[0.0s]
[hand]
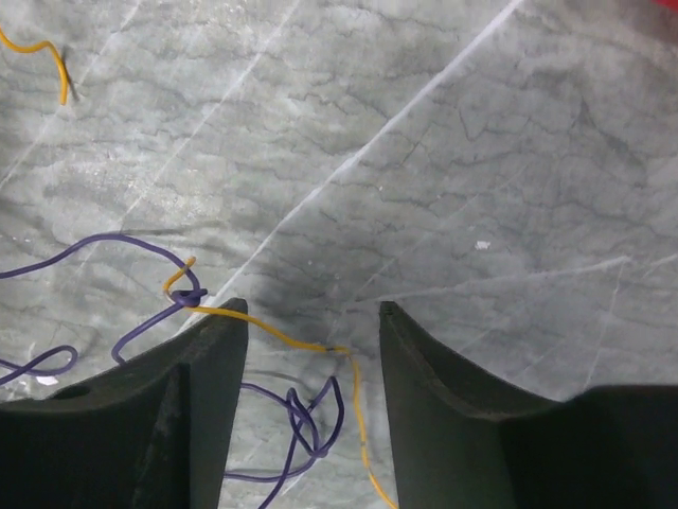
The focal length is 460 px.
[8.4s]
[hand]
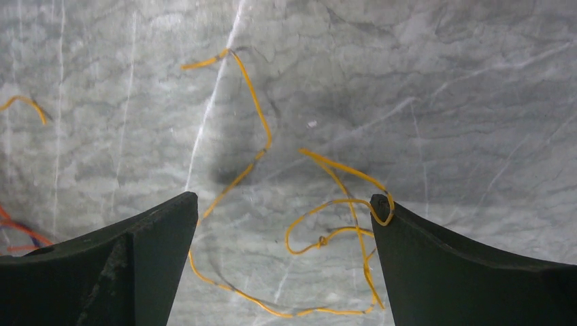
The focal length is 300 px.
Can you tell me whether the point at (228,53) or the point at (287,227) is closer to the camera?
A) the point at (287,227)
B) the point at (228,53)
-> B
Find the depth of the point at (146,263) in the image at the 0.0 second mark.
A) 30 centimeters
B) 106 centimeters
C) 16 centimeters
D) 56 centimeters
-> C
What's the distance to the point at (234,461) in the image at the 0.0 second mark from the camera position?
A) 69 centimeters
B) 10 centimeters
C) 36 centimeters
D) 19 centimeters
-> D
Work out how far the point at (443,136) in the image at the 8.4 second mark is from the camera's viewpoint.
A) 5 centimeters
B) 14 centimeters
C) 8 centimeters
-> B
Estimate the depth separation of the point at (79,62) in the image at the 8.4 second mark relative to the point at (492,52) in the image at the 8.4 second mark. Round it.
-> 2 centimeters
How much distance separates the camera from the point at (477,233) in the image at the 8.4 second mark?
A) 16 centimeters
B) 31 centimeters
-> A
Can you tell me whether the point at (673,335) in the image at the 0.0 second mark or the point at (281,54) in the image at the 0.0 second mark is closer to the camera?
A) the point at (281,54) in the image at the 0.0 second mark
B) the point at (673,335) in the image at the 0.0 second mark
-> A
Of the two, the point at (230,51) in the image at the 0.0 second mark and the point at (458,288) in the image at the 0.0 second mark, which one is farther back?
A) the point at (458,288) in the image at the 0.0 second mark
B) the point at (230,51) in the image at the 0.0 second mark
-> A
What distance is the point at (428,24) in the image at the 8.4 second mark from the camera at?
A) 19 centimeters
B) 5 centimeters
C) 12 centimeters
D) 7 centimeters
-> C
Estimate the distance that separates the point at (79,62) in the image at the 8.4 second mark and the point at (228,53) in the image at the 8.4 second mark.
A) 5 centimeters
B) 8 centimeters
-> B
